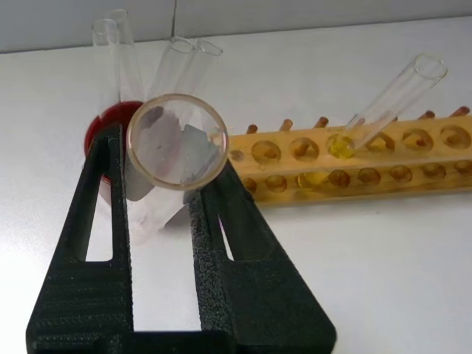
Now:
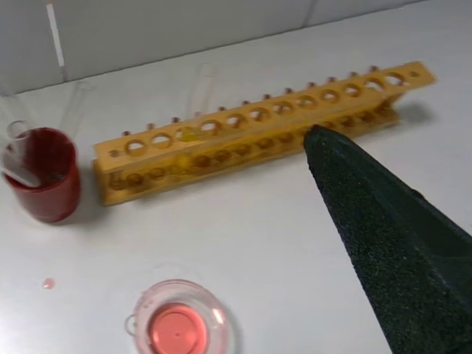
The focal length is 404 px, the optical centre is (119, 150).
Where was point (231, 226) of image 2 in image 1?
[366, 273]
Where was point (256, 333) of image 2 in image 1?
out of view
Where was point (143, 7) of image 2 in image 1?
out of view
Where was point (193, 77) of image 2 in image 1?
[340, 59]
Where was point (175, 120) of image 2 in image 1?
[322, 121]
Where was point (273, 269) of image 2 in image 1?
[419, 348]
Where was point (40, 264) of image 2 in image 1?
hidden
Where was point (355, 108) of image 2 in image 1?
out of view
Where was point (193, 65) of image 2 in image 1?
[341, 43]
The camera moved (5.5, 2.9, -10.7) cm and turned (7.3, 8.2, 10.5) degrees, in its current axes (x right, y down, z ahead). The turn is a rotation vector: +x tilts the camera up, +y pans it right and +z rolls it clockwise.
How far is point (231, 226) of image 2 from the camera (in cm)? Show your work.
Same point in image 1: (366, 273)
Lens distortion: small
With the camera's turn undone = (366, 273) rotated by (-7.3, -8.2, -10.5) degrees = (322, 278)
Shift in x = 322 - 231 = 91 px
Pixels from centre = 322 - 119 = 203 px
Depth = (focal length * move right - pixels from centre * move ahead) / shift = (404 * 5.5 - 203 * (-10.7)) / 91 = (2222 - (-2172.1)) / 91 = 4394.1 / 91 = 48.3 cm
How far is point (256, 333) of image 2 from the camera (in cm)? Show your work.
Same point in image 1: out of view, so can't triangulate
Depth: about 40.8 cm
